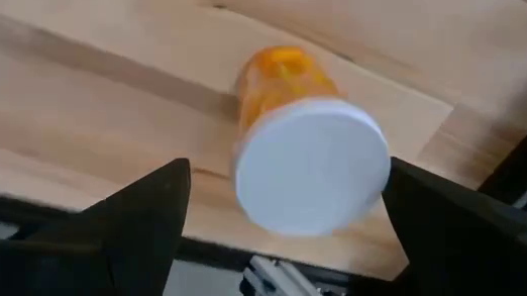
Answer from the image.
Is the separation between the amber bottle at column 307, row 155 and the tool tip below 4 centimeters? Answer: Yes.
